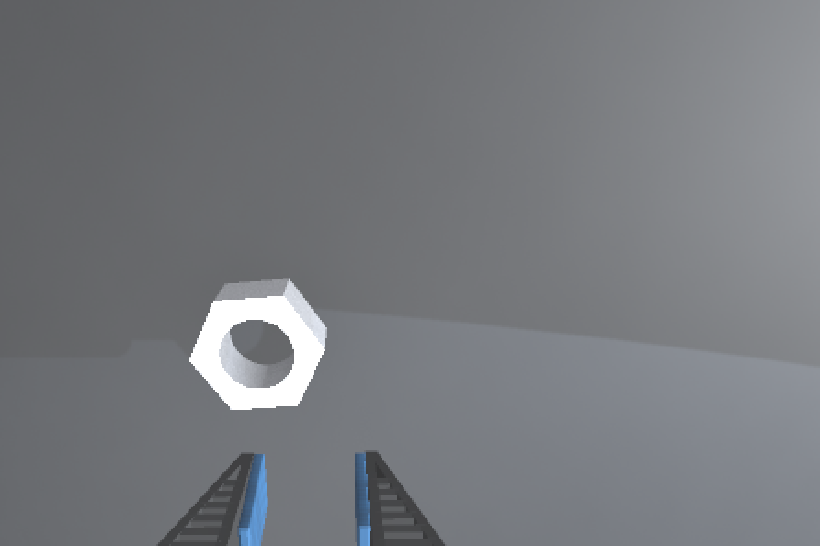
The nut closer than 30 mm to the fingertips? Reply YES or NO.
NO
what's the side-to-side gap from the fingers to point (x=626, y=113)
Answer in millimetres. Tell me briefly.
About 97 mm right, I think.
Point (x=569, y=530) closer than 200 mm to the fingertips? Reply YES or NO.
YES
